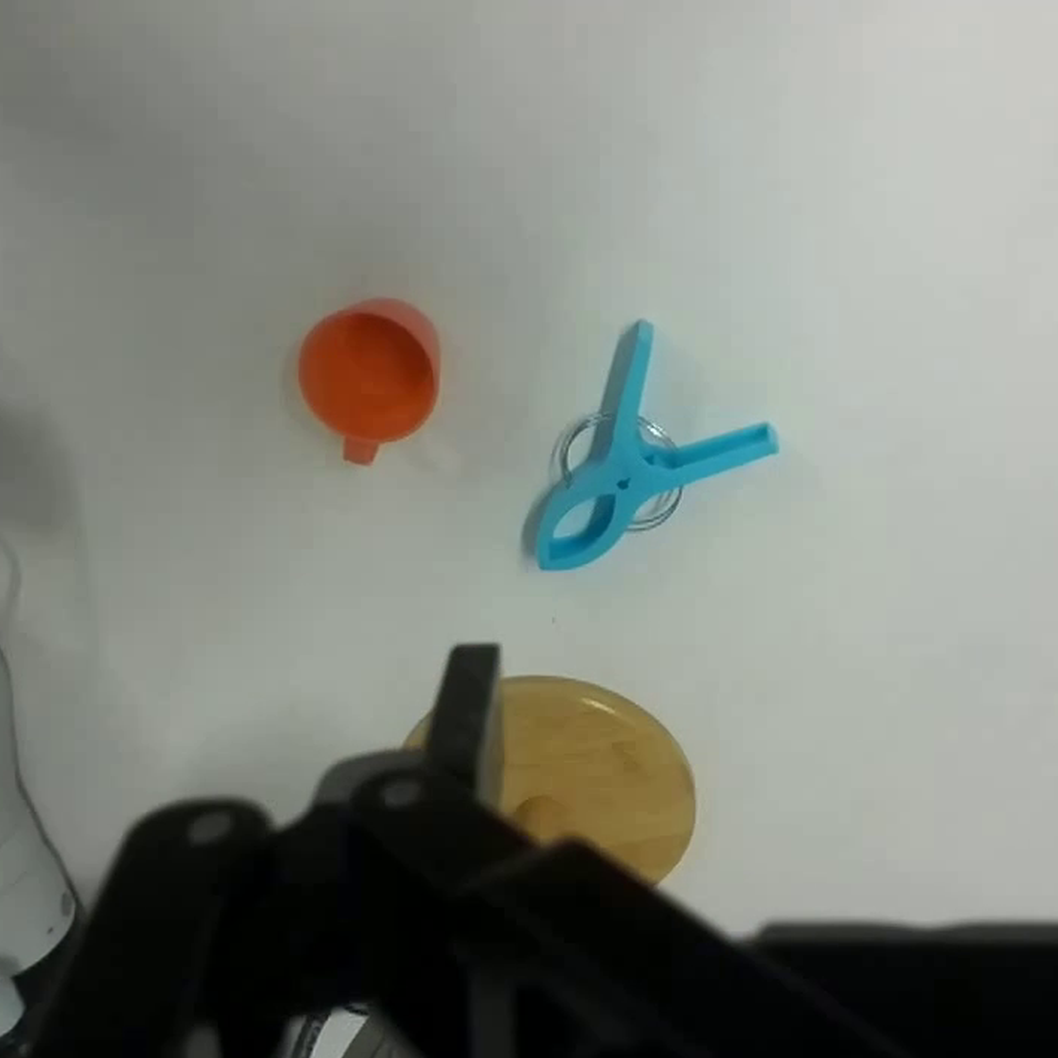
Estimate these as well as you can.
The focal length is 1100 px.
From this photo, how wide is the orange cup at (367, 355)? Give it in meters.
0.06 m

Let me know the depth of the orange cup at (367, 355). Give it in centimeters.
45 cm

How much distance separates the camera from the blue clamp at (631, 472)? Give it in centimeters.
48 cm

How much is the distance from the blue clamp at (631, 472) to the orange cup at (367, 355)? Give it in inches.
5 in

